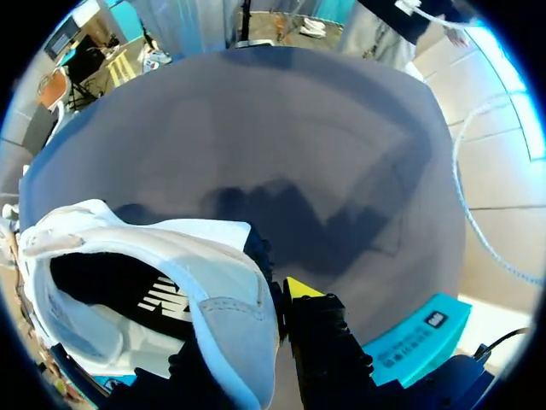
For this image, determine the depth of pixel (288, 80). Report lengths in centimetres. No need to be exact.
~26 cm
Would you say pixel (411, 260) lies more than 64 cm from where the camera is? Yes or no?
no
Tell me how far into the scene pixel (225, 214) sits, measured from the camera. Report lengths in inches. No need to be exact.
~9 in
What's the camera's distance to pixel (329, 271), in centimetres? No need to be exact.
~26 cm
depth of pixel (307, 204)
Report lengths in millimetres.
~253 mm
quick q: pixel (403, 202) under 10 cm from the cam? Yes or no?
no
